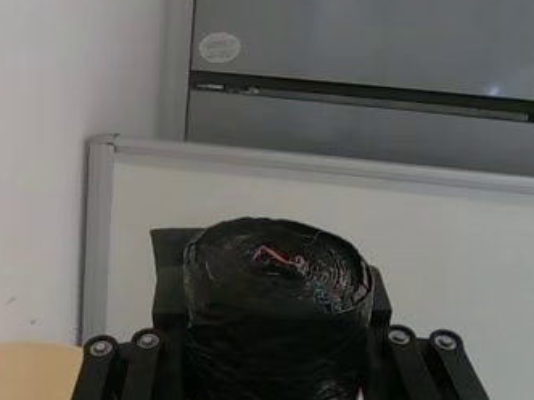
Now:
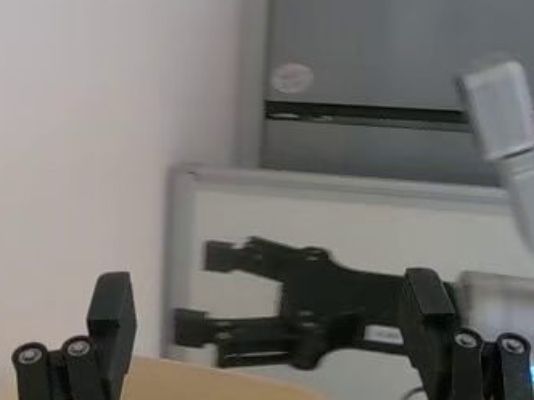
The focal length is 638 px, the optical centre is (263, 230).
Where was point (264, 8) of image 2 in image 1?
out of view
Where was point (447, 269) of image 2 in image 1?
[374, 248]
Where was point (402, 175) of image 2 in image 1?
[330, 152]
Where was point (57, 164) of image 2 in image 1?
out of view
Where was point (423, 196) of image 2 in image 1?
[351, 173]
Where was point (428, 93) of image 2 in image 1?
[358, 68]
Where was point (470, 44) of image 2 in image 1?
[401, 19]
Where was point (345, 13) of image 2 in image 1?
out of view
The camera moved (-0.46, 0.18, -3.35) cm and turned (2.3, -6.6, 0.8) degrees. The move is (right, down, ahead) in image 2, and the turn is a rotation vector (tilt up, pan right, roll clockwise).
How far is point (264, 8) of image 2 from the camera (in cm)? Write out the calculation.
Match in image 1: out of view, so can't triangulate
Depth by eye: about 100.2 cm
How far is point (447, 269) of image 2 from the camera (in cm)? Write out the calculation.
Match in image 1: (374, 248)
Lens distortion: small
Corrected for the turn = (374, 248) rotated by (-2.3, 6.6, -0.8) degrees = (452, 272)
Shift in x = 452 - 447 = 5 px, too small to triangulate
Depth by eye: about 78.0 cm
